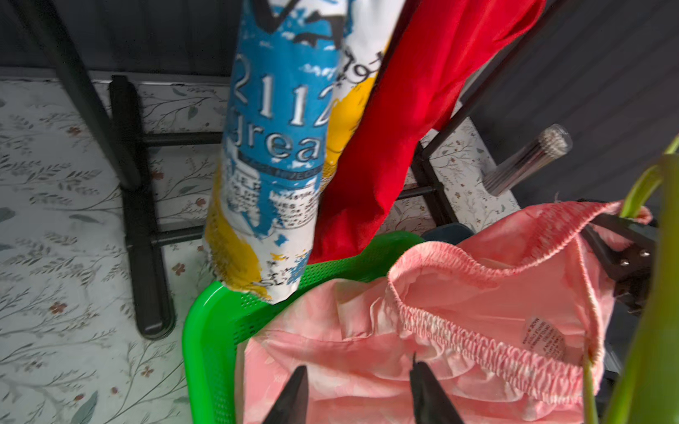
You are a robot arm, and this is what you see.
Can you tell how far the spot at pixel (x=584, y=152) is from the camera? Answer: Approx. 63.0 centimetres
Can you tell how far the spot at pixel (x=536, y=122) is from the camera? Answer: Approx. 71.4 centimetres
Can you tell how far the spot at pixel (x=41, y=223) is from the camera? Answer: Approx. 38.7 centimetres
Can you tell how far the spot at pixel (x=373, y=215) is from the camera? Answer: Approx. 27.1 centimetres
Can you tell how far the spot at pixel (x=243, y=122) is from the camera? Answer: Approx. 13.4 centimetres
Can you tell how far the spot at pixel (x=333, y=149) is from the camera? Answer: Approx. 20.9 centimetres
